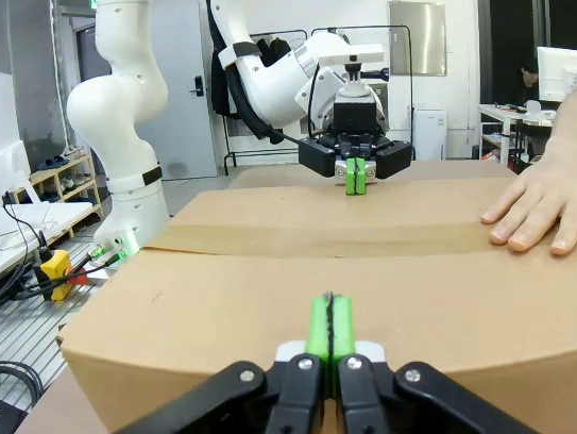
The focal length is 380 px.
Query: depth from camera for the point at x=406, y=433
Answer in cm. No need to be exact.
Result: 10cm
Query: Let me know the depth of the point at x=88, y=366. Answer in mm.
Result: 159mm
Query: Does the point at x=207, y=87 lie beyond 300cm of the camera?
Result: Yep
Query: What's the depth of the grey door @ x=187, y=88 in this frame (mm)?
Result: 3608mm
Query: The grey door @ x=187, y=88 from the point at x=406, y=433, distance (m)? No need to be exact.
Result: 3.91m
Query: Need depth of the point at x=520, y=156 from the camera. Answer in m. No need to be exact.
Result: 2.33m
